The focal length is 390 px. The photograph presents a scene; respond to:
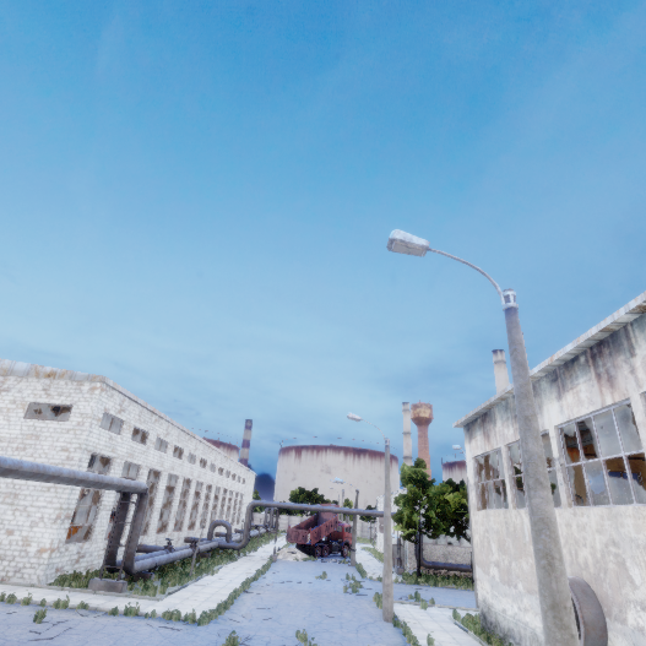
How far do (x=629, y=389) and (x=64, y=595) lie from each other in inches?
975

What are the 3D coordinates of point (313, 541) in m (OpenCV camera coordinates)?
(-1.21, 24.71, 43.45)

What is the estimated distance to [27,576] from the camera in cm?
1955

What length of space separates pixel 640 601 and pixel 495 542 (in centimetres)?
863

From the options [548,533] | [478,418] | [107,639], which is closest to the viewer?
[548,533]

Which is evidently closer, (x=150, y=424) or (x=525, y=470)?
(x=525, y=470)

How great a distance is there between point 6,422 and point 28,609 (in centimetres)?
1209

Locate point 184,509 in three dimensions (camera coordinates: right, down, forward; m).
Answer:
(-14.82, 19.97, 40.56)

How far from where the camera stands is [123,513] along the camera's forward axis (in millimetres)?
21169

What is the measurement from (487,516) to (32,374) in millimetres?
27633

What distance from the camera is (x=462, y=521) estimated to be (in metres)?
35.3

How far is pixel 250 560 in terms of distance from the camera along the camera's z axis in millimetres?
36700

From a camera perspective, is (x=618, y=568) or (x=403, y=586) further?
(x=403, y=586)

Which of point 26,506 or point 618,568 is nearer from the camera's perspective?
point 618,568

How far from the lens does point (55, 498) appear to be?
69.8ft

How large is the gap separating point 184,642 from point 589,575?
13501 millimetres

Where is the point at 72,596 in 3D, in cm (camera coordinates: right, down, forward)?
(-1212, 1327, 1807)

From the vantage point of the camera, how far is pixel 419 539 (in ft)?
114

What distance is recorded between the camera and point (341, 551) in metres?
47.9

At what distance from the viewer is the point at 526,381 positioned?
7.26 m

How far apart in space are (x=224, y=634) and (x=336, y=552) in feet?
134

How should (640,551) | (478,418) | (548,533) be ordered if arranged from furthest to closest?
(478,418), (640,551), (548,533)

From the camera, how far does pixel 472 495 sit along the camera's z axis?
68.9 feet
